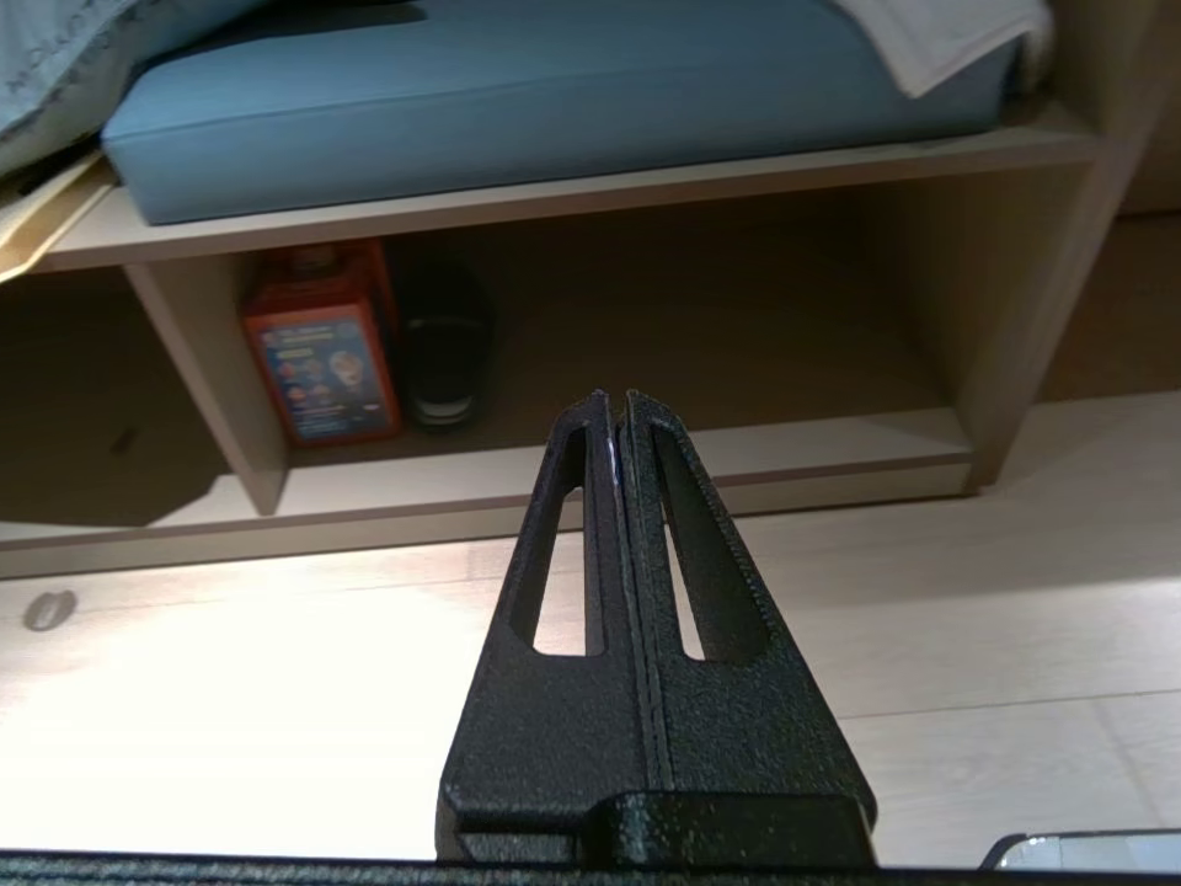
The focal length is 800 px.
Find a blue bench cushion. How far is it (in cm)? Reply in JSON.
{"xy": [370, 102], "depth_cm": 61.9}
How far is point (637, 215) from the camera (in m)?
1.263
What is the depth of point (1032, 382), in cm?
79.9
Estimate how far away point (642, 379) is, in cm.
98.7
